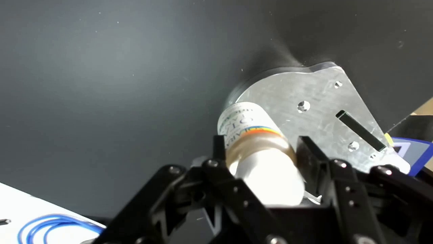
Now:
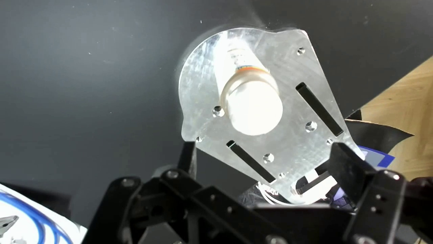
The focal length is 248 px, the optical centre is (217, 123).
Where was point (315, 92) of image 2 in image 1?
[355, 116]
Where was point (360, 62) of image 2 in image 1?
[398, 81]
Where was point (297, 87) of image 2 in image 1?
[337, 115]
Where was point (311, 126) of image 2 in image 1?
[353, 145]
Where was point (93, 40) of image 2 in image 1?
[150, 98]
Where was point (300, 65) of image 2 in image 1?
[339, 96]
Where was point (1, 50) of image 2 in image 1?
[77, 116]
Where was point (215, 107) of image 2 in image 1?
hidden
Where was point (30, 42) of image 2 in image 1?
[99, 107]
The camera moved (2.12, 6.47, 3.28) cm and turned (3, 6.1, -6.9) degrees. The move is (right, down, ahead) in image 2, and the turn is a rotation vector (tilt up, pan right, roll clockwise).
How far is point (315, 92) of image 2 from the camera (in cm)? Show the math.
In image 1: (355, 116)
Lens distortion: small
Corrected for the turn = (355, 116) rotated by (-3, -6.1, 6.9) degrees = (322, 143)
Parallax in y = 143 − 92 = 51 px
Pixels from centre = 143 − 123 = 20 px
Depth = (focal length × move down − pixels from centre × move ahead) / parallax = (248 × 6.47 − 20 × 3.28) / 51 = (1604.56 − 65.6) / 51 = 1538.96 / 51 = 30.2 cm
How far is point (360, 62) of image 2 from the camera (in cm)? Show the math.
In image 1: (398, 81)
Lens distortion: small
Corrected for the turn = (398, 81) rotated by (-3, -6.1, 6.9) degrees = (362, 115)
Parallax in y = 115 − 62 = 53 px
Pixels from centre = 115 − 123 = -8 px
Depth = (focal length × move down − pixels from centre × move ahead) / parallax = (248 × 6.47 − (-8) × 3.28) / 53 = (1604.56 − (-26.24)) / 53 = 1630.8 / 53 = 30.8 cm
